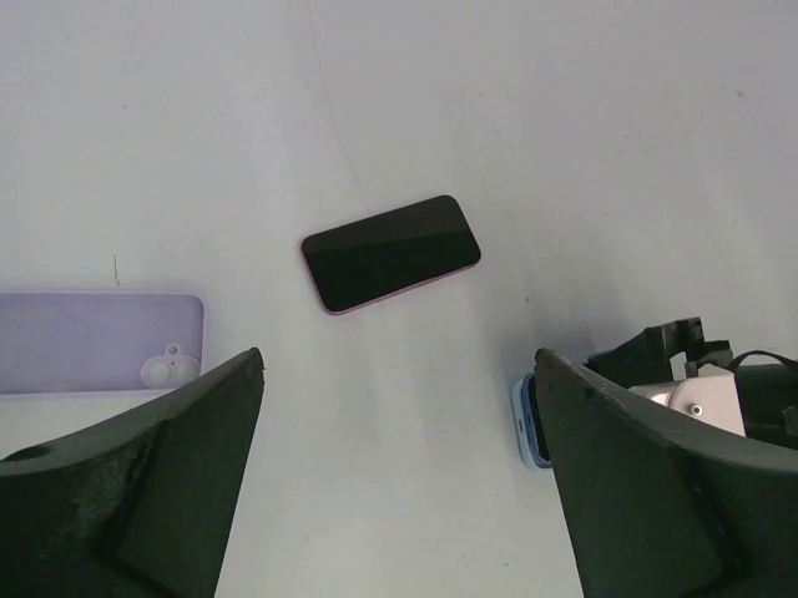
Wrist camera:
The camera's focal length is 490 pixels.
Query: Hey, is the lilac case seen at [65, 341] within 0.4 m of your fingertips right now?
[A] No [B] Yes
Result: B
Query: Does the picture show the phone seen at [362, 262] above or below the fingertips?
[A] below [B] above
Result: B
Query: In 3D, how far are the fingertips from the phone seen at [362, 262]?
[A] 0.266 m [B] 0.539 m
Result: A
